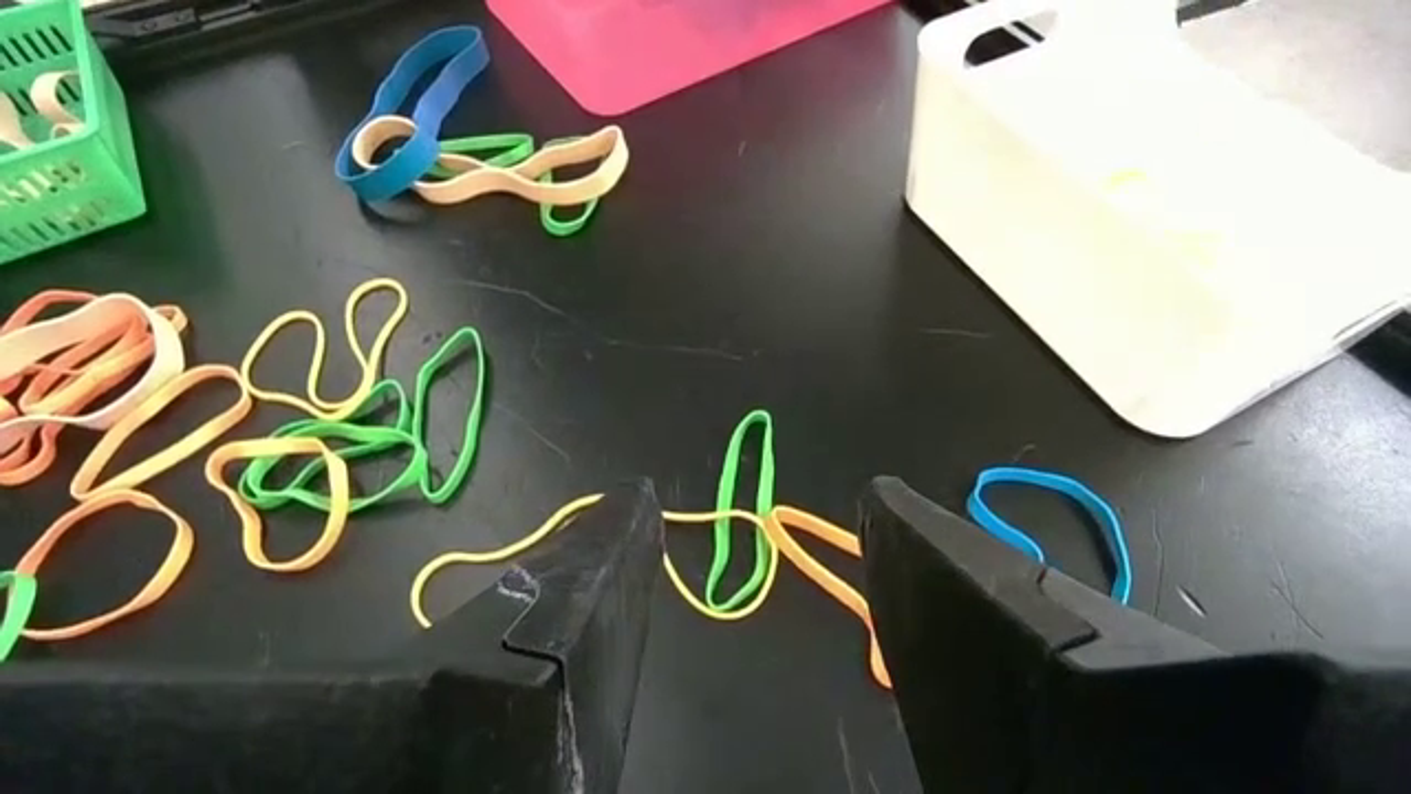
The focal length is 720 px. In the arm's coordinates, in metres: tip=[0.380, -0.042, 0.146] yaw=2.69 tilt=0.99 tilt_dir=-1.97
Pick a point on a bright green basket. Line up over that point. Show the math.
Bright green basket: pixel (71, 184)
Going straight down, the gripper lands at: (769, 722)
Error right in the image ~ -0.326 m
Error up in the image ~ 0.233 m
Image right, in the arm's axes = (cos(yaw), sin(yaw)) = (cos(2.69), sin(2.69)) = (-0.900, 0.436)
Image up, in the arm's axes = (-sin(yaw), cos(yaw)) = (-0.436, -0.900)
Move = error right * image right + error up * image up = -0.326 * (-0.900, 0.436) + 0.233 * (-0.436, -0.900) = (0.192, -0.352) m
Target = tip + move = (0.380, -0.042) + (0.192, -0.352) = (0.572, -0.394) m
Length of the move = sqrt(0.192**2 + (-0.352)**2) = 0.401 m
Lined up already (within 0.02 m)? 0.401 >= 0.02, so no
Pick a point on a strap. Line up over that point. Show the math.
Strap: pixel (453, 51)
Going straight down, the gripper lands at: (769, 722)
Error right in the image ~ -0.177 m
Error up in the image ~ 0.379 m
Image right, in the arm's axes = (cos(yaw), sin(yaw)) = (cos(2.69), sin(2.69)) = (-0.900, 0.436)
Image up, in the arm's axes = (-sin(yaw), cos(yaw)) = (-0.436, -0.900)
Move = error right * image right + error up * image up = -0.177 * (-0.900, 0.436) + 0.379 * (-0.436, -0.900) = (-0.006, -0.418) m
Target = tip + move = (0.380, -0.042) + (-0.006, -0.418) = (0.374, -0.460) m
Length of the move = sqrt((-0.006)**2 + (-0.418)**2) = 0.418 m
Lined up already (within 0.02 m)? 0.418 >= 0.02, so no
